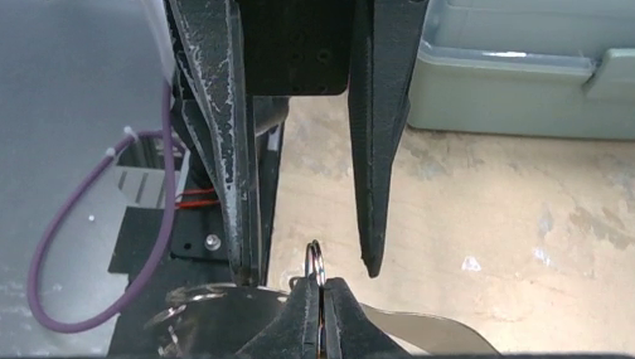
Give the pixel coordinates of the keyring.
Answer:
(314,255)

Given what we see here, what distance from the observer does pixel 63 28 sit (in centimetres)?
63.6

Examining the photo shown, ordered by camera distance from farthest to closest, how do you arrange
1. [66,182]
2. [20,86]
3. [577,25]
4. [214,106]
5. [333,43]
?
[20,86]
[66,182]
[577,25]
[333,43]
[214,106]

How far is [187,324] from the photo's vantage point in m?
0.430

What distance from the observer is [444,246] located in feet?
1.634

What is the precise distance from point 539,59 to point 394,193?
181 mm

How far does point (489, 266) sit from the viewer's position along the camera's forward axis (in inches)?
19.25

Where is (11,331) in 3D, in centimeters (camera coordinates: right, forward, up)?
(-23.2, 42.0, -11.6)

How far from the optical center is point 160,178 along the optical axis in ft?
1.692

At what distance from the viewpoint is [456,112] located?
550mm

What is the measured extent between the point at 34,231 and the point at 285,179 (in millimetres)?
224

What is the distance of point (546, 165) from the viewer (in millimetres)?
567

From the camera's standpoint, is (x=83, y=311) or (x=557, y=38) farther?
(x=557, y=38)

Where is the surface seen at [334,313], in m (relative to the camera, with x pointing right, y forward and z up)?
(0.003, 0.109, -0.027)

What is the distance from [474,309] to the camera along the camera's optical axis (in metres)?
0.462

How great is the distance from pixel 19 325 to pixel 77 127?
0.673ft

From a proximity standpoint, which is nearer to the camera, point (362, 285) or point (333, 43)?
point (333, 43)

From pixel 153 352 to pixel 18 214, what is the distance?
0.182m
